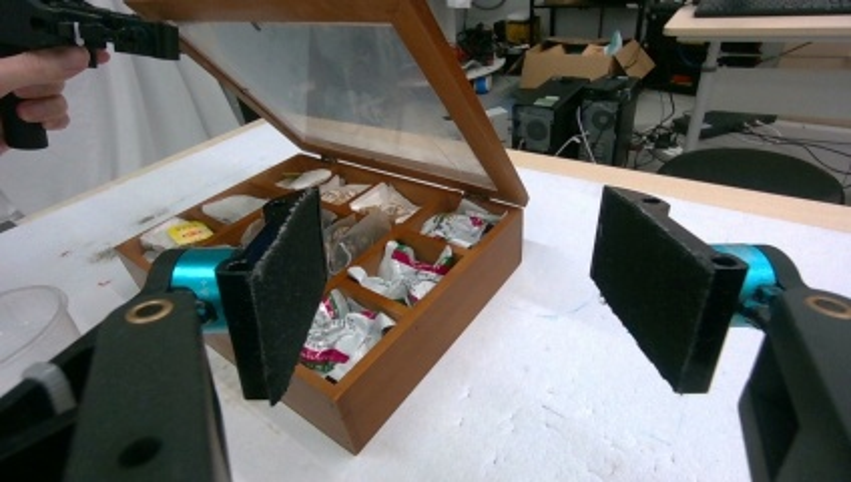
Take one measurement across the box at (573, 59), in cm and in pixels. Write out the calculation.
Actual size ≈ 65.8 cm
Endpoints: (524, 64), (644, 53)
Size in the image = √((644 − 524)² + (64 − 53)²) = 121 px
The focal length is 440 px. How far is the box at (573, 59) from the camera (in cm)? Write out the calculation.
Distance = focal length × actual size / size in the image = 440 × 65.8 / 121 = 239.3 cm
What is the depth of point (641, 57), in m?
2.426
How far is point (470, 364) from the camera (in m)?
0.276
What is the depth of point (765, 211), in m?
0.392
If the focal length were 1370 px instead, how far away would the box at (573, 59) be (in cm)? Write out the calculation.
Distance = focal length × actual size / size in the image = 1370 × 65.8 / 121 = 745.0 cm
